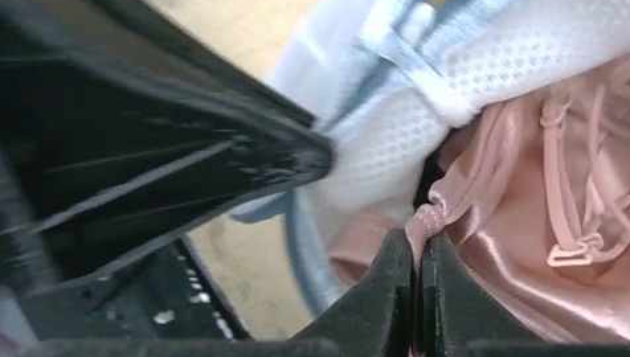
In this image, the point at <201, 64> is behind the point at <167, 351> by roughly 11 cm.
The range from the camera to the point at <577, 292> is 18 cm.
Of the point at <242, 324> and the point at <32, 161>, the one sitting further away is the point at <242, 324>.
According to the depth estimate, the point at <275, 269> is 34 cm from the camera.
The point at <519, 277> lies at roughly 18 cm from the camera.
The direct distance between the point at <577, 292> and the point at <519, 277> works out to 2 cm.
